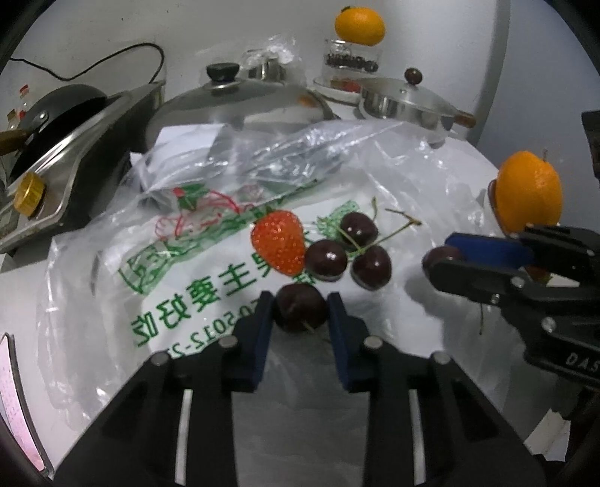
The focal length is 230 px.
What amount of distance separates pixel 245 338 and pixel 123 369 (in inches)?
3.89

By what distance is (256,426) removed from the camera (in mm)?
90

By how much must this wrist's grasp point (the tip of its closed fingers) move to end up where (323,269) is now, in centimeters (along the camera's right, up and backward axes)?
(1.4, 1.9, -0.3)

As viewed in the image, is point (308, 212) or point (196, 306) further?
point (308, 212)

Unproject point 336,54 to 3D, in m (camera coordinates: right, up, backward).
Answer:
(0.071, 0.359, -0.328)

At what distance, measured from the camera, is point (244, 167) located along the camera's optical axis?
5.88 inches

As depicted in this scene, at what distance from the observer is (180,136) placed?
142 millimetres

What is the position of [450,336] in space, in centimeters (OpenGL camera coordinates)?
(10.2, -6.4, -12.1)

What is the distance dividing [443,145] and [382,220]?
255 mm

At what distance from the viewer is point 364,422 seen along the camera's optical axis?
9.1cm

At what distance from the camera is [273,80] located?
0.345 metres

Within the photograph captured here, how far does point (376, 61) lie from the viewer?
1.075 feet

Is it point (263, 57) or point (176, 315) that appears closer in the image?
point (176, 315)

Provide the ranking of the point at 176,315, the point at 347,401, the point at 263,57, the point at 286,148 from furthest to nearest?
the point at 263,57
the point at 286,148
the point at 176,315
the point at 347,401

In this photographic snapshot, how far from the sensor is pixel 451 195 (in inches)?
5.45

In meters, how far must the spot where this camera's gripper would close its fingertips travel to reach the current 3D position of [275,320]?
0.022

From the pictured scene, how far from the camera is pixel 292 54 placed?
318mm

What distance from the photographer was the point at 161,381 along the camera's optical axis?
5.3 cm

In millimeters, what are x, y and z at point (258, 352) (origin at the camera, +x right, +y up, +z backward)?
(-15, -41, -78)

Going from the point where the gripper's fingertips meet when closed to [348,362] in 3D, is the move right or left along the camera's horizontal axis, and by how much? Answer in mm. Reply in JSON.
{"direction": "right", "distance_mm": 17}

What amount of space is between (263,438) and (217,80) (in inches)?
12.97

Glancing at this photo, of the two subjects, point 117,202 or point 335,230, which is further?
point 335,230

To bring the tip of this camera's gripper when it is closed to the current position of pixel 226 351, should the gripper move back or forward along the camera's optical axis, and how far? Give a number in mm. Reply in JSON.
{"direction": "back", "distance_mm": 59}

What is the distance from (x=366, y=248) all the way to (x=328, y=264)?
2.8 cm

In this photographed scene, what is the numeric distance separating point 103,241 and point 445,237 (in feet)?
0.763

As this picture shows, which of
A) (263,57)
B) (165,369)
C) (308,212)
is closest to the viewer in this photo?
(165,369)

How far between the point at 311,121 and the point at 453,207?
170 millimetres
